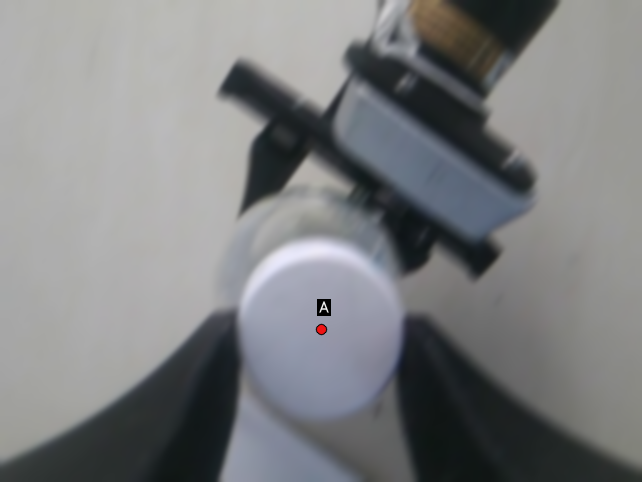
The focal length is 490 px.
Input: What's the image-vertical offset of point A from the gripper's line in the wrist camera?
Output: Should be 0.4 inches up.
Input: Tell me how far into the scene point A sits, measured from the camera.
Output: About 4.3 inches.
